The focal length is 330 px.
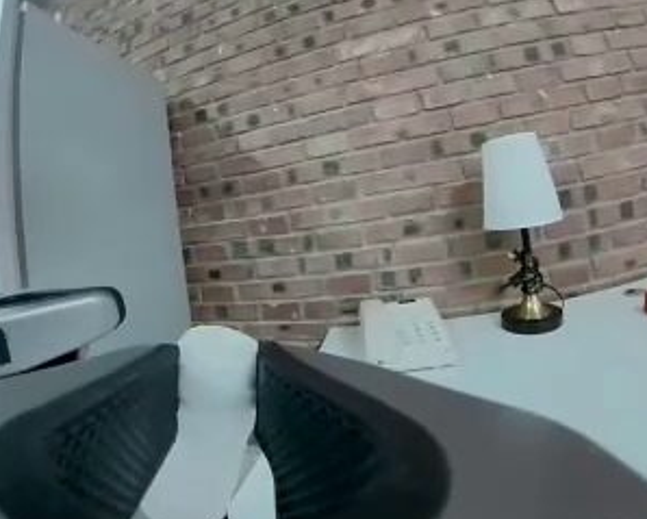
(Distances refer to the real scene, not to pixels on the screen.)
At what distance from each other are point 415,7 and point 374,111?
317 millimetres

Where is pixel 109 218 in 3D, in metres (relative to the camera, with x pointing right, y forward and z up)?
(-0.430, 0.568, 0.072)

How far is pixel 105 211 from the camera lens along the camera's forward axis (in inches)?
21.90

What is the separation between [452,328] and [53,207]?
853mm

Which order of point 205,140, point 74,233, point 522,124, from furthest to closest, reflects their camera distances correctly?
point 205,140 → point 522,124 → point 74,233

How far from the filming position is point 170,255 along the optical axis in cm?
80.0

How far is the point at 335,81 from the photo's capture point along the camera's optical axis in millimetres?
804

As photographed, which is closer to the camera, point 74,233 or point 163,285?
point 74,233

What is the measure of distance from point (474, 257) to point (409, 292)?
0.580 ft

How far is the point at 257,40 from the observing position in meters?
0.812

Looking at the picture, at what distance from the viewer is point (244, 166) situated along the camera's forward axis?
2.880 feet

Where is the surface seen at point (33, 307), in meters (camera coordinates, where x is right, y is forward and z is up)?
(-0.147, 0.130, -0.033)

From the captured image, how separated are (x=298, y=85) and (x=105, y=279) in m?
0.694

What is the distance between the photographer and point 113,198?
1.907ft

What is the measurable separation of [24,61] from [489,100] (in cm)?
101.0

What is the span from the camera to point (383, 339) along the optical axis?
635 mm

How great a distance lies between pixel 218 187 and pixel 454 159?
63.8cm

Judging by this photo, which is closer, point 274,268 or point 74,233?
point 74,233

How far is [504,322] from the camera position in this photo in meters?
0.721

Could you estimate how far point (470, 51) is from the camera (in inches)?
29.21

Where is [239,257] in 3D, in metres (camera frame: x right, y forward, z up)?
(-0.234, 0.919, 0.002)

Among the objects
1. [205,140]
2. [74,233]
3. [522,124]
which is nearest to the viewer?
[74,233]
